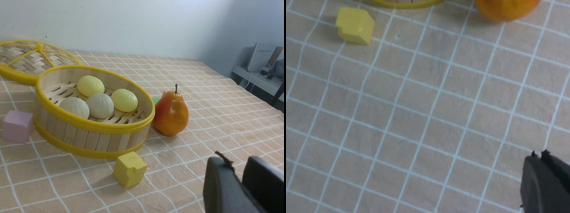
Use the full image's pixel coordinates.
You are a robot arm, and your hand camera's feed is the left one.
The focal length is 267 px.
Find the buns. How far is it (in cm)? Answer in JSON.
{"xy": [100, 105], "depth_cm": 47.2}
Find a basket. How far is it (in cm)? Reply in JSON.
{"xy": [95, 127], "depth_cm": 40.7}
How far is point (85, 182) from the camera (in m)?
0.39
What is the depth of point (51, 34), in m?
0.75
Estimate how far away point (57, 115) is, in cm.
40.9
